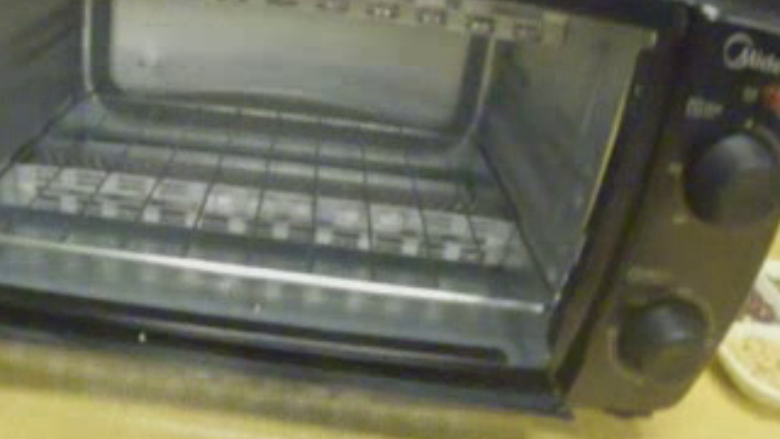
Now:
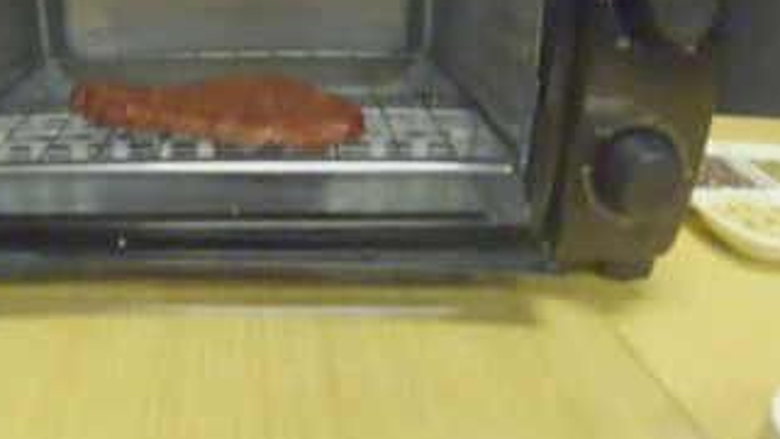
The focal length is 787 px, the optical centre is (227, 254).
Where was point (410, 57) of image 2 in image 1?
[456, 137]
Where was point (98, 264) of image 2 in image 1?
[115, 355]
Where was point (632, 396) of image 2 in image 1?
out of view
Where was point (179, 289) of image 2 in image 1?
[191, 380]
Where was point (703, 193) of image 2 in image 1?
[722, 317]
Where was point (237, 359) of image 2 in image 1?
out of view
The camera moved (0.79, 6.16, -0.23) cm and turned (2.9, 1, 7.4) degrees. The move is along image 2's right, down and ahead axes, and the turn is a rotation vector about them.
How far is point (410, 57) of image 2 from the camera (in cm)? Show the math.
In image 1: (456, 137)
Lens distortion: too large to triangulate
Estimated depth ≈ 47.5 cm
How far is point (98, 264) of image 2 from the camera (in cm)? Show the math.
In image 1: (115, 355)
Lens distortion: too large to triangulate
Estimated depth ≈ 30.3 cm
